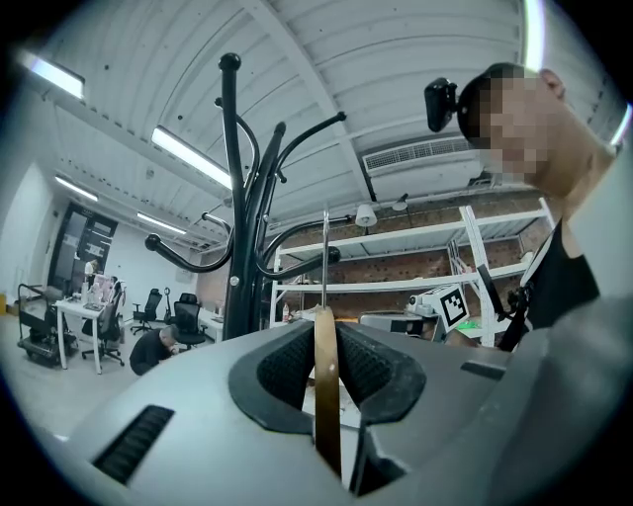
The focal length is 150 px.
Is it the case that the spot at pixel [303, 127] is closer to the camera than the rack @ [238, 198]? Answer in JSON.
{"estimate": false}

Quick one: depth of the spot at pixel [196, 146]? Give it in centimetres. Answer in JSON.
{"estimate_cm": 129.9}

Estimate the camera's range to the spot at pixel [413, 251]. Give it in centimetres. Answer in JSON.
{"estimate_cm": 161.0}

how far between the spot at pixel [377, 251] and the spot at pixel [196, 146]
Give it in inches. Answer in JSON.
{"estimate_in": 101.5}

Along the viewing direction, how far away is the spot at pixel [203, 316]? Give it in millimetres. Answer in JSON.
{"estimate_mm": 2462}

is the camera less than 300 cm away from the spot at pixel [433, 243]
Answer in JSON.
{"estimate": true}

